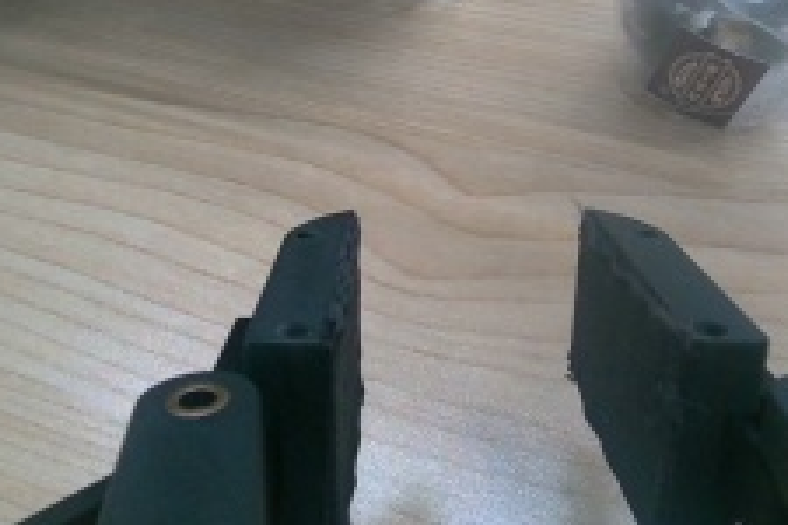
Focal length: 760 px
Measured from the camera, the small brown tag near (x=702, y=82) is 0.166 m away.
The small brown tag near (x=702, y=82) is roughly 0.019 m across.
